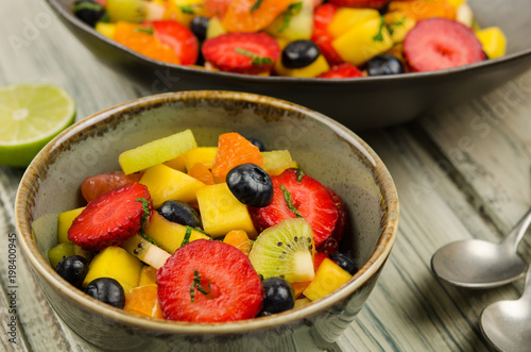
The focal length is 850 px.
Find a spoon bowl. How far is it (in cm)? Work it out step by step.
Position in the image: (477, 264)
Opposite edges: (431, 262), (525, 267)
Size in the image = sqrt((525 - 431)**2 + (267 - 262)**2) = 94 px
Actual size ~ 3.7 cm
Distance from the camera = focal length * actual size / size in the image = 850 * 3.7 / 94 = 33.5 cm
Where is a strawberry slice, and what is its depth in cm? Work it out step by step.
Position in the image: (209, 284)
Opposite edges: (157, 280), (262, 288)
Size in the image = sqrt((262 - 157)**2 + (288 - 280)**2) = 105 px
Actual size ~ 3.2 cm
Distance from the camera = focal length * actual size / size in the image = 850 * 3.2 / 105 = 25.9 cm
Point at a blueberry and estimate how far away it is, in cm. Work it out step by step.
Position in the image: (251, 185)
Opposite edges: (230, 169), (271, 201)
Size in the image = sqrt((271 - 230)**2 + (201 - 169)**2) = 52 px
Actual size ~ 1.7 cm
Distance from the camera = focal length * actual size / size in the image = 850 * 1.7 / 52 = 27.8 cm
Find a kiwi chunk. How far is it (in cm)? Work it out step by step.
Position in the image: (285, 251)
Opposite edges: (253, 265), (312, 239)
Size in the image = sqrt((312 - 253)**2 + (265 - 239)**2) = 64 px
Actual size ~ 2.1 cm
Distance from the camera = focal length * actual size / size in the image = 850 * 2.1 / 64 = 27.9 cm
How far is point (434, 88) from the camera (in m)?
0.358
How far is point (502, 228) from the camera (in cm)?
36.1
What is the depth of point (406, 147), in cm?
40.1
